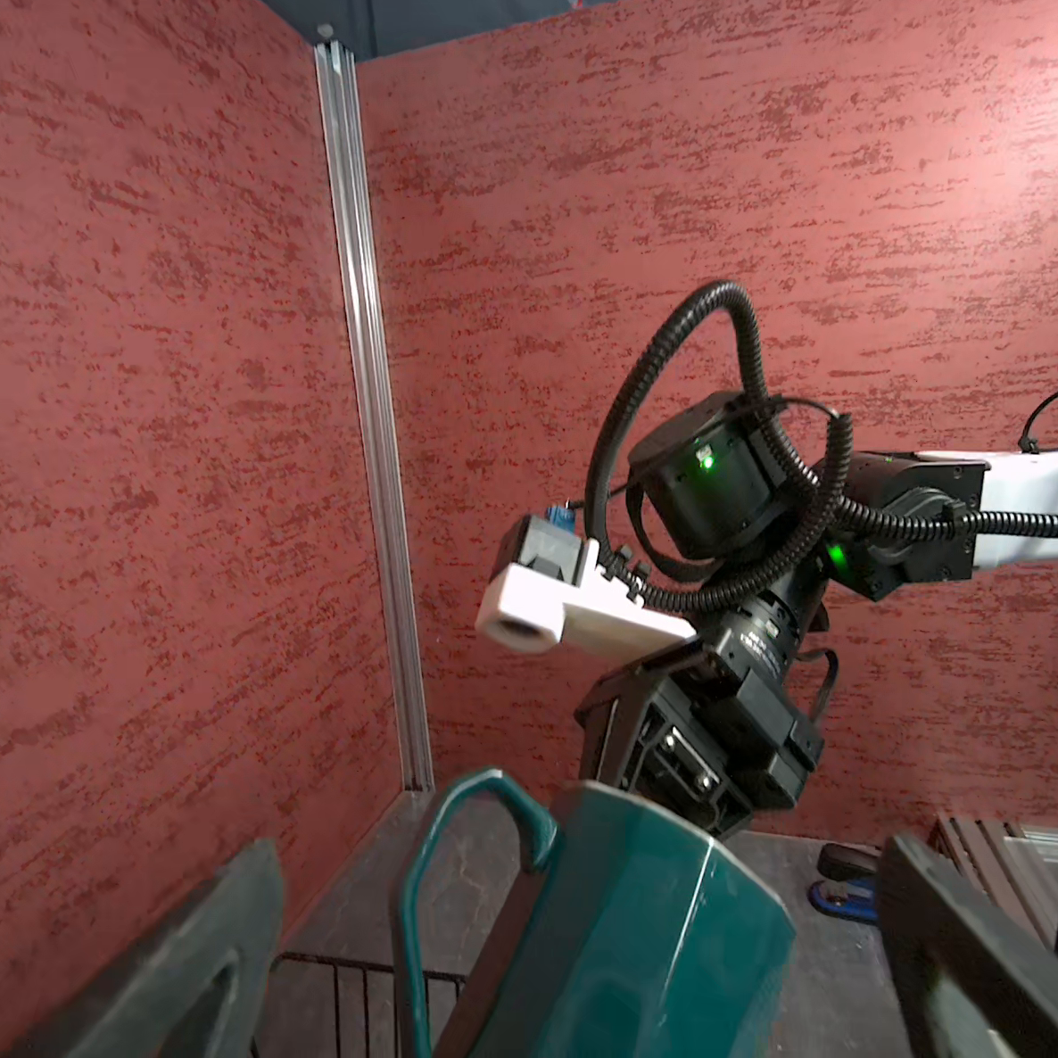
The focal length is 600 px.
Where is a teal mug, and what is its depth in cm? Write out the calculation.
Pixel: (632, 958)
Edge pixels: (392, 916), (789, 916)
Span in pixels = 789 − 392 = 397 px
True span ≈ 10.9 cm
Depth = focal length × true span ÷ span in pixels = 600 × 10.9 ÷ 397 = 16.5 cm
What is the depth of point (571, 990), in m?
0.15
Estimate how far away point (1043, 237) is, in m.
0.62
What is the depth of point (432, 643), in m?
0.91
